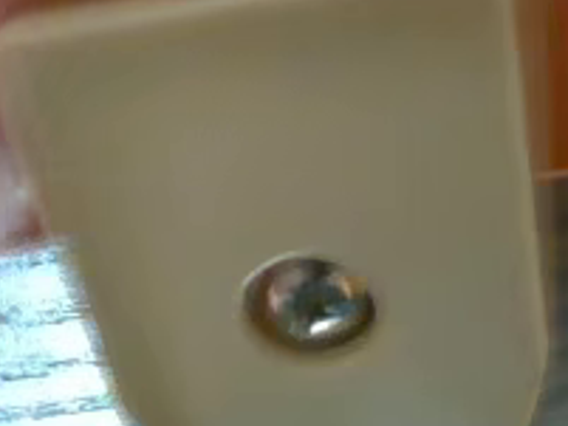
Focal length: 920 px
What distance separates the surface at <326, 91> from the camera, in centimeters? Roughly is fine. Answer in a sentence.
=> The distance between the lens and the surface at <326, 91> is 6cm.
How far from the camera would you say the surface at <450, 399> is, in centimeters? Roughly is fine. Answer in a sentence.
=> The depth of the surface at <450, 399> is 7cm.
How far does the surface at <422, 269> sit from the surface at <504, 368>, in centimeters? Roughly is fine. Answer in a sentence.
=> A string stretched from the surface at <504, 368> to the surface at <422, 269> would measure 1cm.
Checking: how far is the surface at <326, 91> from the surface at <504, 317>, in centimeters? Roughly is fine. Tell me briefly.
=> Straight-line distance, the surface at <326, 91> to the surface at <504, 317>: 2cm.
Kindly provide the distance between the surface at <179, 235> and the surface at <43, 145>. Measure in centimeters. Roughly is fine. Tell me briefly.
=> Straight-line distance, the surface at <179, 235> to the surface at <43, 145>: 1cm.
distance camera the surface at <504, 317>
Measure in centimeters. Roughly is fine. Answer in a sentence.
=> Looking through the camera, the surface at <504, 317> is about 7cm away.
what depth is the surface at <179, 235> at
Measure in centimeters. Roughly is fine. Answer in a sentence.
=> The distance between the lens and the surface at <179, 235> is 7cm.
How far away does the surface at <422, 269> sit from the point where this was shot, in centimeters? Roughly is fine. Answer in a sentence.
=> The camera is separated from the surface at <422, 269> by 7cm.
